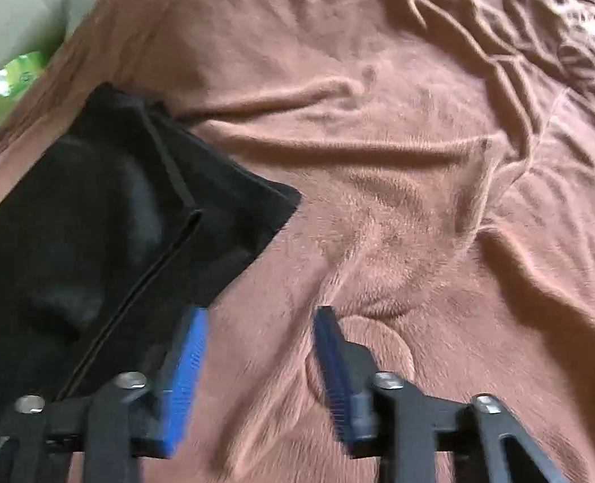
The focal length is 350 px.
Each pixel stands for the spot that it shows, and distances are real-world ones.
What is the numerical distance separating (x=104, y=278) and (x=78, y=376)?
5.8 cm

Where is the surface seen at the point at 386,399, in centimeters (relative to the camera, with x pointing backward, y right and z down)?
(-7.2, 2.0, 3.5)

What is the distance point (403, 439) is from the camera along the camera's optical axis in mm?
59

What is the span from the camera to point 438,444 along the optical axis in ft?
0.217

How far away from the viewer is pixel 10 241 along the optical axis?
7.60 inches

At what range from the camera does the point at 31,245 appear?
190 mm

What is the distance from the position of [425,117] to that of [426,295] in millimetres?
127

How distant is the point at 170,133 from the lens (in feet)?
0.713

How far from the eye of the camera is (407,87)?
9.11 inches

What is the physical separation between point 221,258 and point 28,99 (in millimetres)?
294

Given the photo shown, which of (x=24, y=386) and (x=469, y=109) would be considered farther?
(x=469, y=109)

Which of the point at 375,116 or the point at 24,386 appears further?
the point at 375,116

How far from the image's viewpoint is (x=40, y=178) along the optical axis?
0.728 feet

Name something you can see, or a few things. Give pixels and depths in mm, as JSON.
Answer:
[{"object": "brown blanket", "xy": [461, 128], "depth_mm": 220}, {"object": "black garment", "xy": [94, 241], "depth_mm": 191}]

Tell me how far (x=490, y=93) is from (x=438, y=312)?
0.183 m

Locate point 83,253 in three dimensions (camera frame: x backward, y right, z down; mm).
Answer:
(-187, -128, 8)

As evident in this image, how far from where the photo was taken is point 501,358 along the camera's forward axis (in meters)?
0.151
